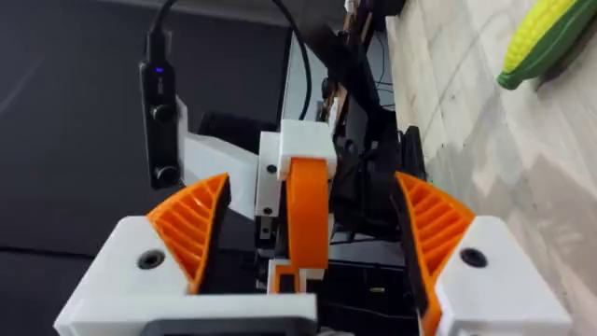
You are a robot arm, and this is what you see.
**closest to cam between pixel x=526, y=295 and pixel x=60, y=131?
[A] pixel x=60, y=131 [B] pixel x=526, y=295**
[B] pixel x=526, y=295

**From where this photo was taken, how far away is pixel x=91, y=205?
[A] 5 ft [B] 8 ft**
[B] 8 ft

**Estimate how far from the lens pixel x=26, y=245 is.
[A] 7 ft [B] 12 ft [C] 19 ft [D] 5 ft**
[A] 7 ft

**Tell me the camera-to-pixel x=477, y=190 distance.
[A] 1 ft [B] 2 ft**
[A] 1 ft

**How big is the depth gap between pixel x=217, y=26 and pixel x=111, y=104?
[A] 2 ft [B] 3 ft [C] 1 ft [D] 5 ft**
[A] 2 ft

